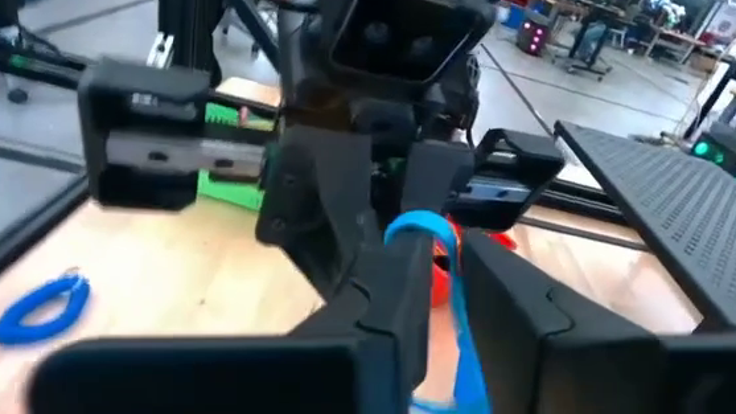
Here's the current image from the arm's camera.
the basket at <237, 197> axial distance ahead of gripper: 12.7 inches
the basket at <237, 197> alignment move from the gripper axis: Left: 7.4 inches, then down: 5.1 inches
